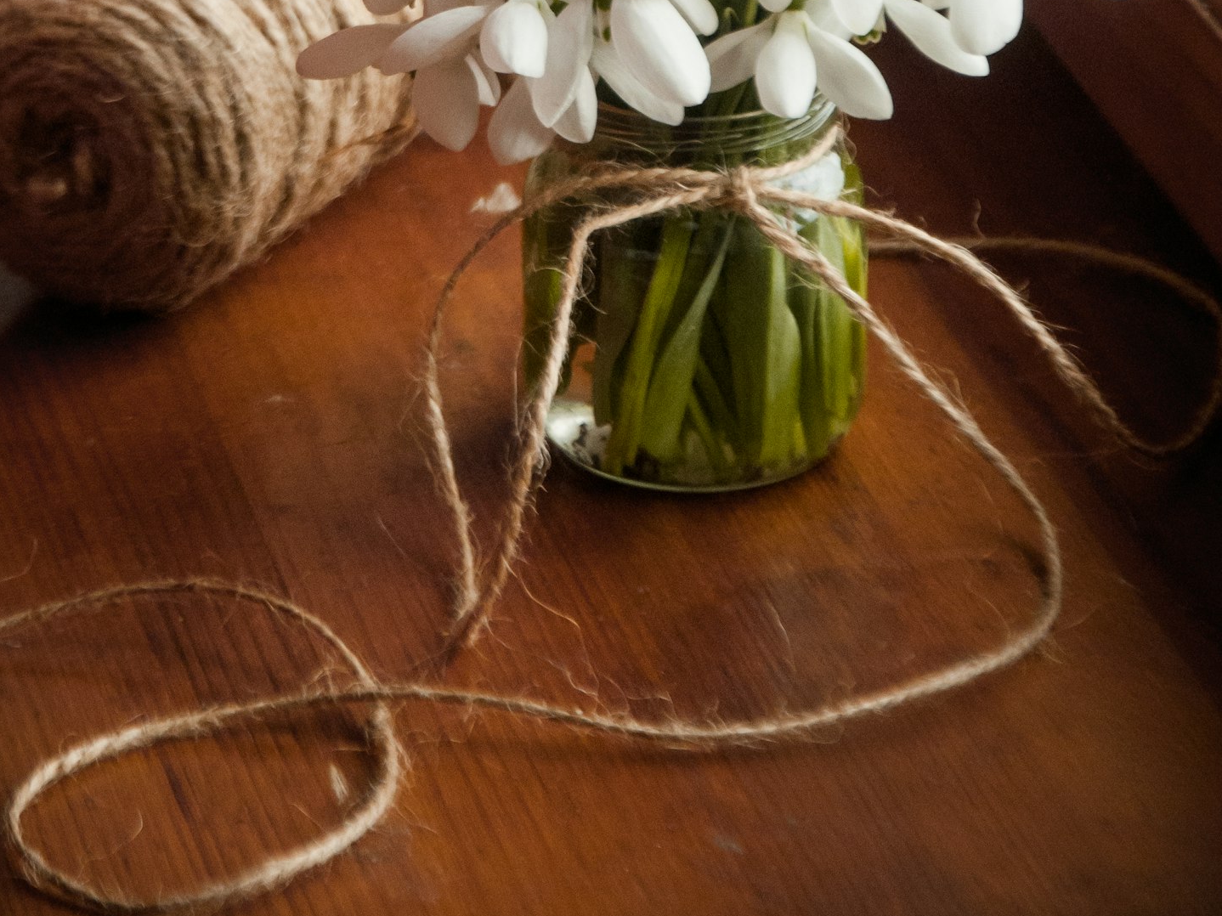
The longest visible dimension of the jar rim is 0.046 m.
The breadth of the glass jar located at [699, 312] is about 0.059 m.
The estimated depth of the glass jar located at [699, 312] from the camera is 0.515 m.
